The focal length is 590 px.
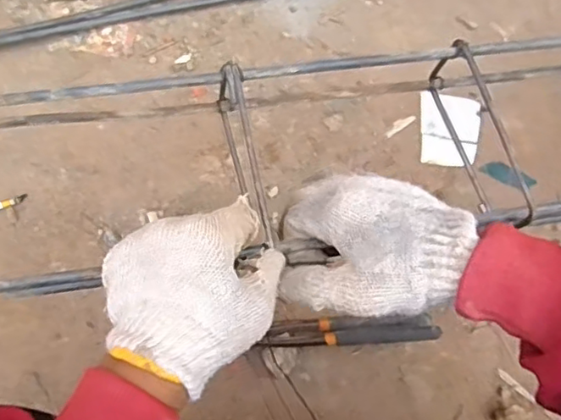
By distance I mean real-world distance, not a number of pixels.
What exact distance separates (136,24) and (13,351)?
0.435m

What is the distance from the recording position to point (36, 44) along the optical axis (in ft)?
2.307

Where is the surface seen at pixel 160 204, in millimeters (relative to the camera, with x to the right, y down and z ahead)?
(-144, -7, 678)

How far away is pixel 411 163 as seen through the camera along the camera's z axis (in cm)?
76.3

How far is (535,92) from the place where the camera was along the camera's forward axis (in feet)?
2.745

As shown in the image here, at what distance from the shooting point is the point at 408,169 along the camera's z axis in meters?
0.754

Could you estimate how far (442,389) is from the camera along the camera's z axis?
0.711 metres

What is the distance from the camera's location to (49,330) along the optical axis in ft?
2.125

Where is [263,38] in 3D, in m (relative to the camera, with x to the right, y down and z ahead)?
(-0.028, -0.229, 0.781)

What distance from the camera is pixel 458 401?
0.711 metres

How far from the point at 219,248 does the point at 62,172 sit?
0.418 meters

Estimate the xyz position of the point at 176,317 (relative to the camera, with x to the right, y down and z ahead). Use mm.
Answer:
(-57, 57, 310)

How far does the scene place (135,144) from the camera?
27.97 inches

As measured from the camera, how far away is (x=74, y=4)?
716mm
